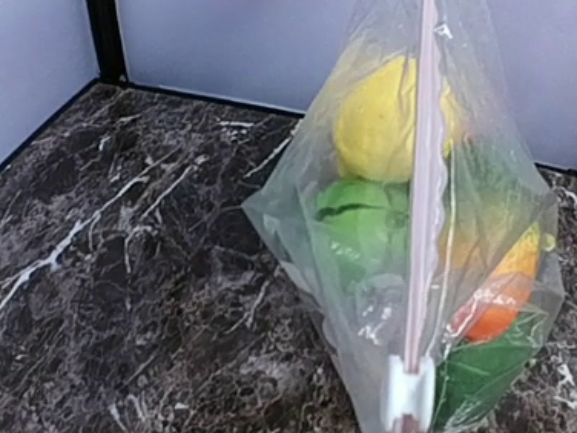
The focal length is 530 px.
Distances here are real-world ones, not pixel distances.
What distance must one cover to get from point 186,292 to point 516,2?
44.2 cm

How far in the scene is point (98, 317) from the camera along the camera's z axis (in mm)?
404

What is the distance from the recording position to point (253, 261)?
1.466 feet

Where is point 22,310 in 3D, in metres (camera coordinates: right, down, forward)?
(-0.227, 0.082, 0.406)

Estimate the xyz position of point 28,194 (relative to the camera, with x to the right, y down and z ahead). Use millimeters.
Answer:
(-274, -20, 509)

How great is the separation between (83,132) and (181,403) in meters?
0.36

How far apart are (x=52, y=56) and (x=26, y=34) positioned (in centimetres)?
5.7

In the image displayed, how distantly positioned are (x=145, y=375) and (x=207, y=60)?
0.45 m

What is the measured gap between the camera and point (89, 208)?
1.625ft

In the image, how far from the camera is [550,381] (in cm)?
35.2

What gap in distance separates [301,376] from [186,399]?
8.4 cm

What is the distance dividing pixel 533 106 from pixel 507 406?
14.73 inches

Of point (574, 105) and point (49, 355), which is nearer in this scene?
point (49, 355)

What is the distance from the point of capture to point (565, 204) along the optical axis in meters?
0.49

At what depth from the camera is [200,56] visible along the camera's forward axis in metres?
0.68

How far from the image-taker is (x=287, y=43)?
24.68 inches

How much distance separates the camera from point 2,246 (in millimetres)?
457

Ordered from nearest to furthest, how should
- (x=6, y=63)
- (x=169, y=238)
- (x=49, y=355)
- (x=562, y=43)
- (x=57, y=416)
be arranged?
(x=57, y=416), (x=49, y=355), (x=169, y=238), (x=562, y=43), (x=6, y=63)

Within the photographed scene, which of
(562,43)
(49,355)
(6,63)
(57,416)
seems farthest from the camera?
(6,63)

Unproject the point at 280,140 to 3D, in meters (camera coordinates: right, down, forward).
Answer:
(-0.009, -0.082, 0.567)

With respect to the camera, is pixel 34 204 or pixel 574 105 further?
pixel 574 105

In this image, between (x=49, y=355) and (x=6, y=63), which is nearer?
(x=49, y=355)

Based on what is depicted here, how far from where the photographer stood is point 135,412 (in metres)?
0.35
